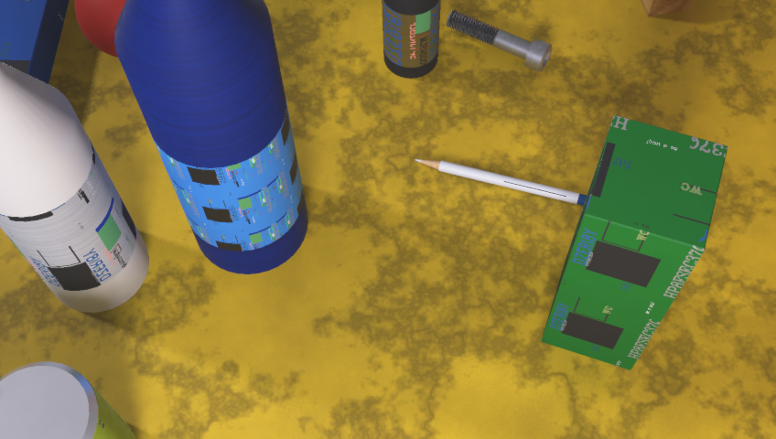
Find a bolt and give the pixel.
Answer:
(502, 39)

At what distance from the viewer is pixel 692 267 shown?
0.537m

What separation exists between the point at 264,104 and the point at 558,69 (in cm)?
33.2

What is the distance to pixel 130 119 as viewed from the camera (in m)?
0.797

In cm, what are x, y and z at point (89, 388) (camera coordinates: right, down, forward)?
(-17.8, 10.1, 57.7)

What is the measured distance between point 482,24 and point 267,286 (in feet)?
0.947

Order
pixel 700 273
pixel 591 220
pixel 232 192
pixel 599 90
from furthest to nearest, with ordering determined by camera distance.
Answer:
pixel 599 90 → pixel 700 273 → pixel 232 192 → pixel 591 220

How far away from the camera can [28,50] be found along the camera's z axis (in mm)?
783

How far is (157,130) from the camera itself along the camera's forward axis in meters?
0.572

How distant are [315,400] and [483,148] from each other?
0.801 ft

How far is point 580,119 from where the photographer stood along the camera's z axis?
790 millimetres

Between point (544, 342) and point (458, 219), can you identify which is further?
point (458, 219)

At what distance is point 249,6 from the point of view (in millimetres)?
529

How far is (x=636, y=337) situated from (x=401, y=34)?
0.980ft

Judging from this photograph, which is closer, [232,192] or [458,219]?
[232,192]

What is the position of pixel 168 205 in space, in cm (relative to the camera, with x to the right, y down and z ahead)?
(-17.2, -1.1, 75.9)

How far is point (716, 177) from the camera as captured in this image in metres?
0.537

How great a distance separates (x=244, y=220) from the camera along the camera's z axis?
65.6 centimetres
